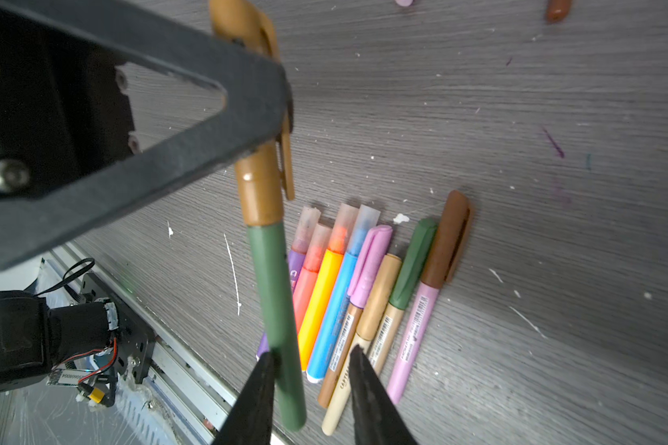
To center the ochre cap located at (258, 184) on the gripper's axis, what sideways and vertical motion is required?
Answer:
left 1.5 centimeters / up 5.9 centimeters
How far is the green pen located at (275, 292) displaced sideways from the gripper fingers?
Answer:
left 1.2 centimeters
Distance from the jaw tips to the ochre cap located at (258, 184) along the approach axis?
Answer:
1.0 centimeters
